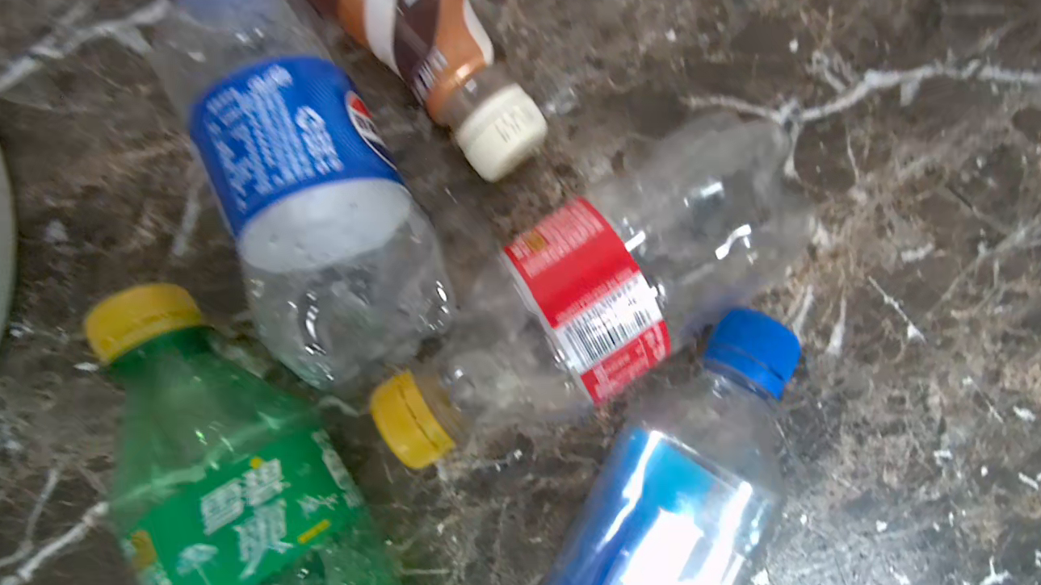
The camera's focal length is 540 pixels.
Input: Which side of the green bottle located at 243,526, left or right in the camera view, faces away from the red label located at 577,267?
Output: left
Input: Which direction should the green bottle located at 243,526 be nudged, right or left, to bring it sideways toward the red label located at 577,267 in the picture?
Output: right
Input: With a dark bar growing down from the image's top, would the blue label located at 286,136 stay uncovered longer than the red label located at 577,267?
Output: no
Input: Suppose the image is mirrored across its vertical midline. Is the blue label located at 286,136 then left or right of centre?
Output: right
